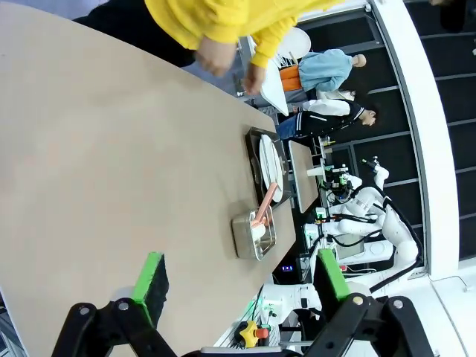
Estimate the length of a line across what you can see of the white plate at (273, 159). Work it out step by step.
Real size ~ 25.6 cm
Edges: (263, 134), (279, 201)
Size in pixels = sqrt((279 - 263)**2 + (201 - 134)**2) = 69 px
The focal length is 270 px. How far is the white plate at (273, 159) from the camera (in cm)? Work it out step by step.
Depth = focal length * real size / size in pixels = 270 * 25.6 / 69 = 100.2 cm
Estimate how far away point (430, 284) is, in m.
3.47
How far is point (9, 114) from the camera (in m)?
0.21
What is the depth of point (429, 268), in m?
3.57
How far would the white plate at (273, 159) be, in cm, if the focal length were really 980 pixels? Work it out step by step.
Depth = focal length * real size / size in pixels = 980 * 25.6 / 69 = 363.6 cm
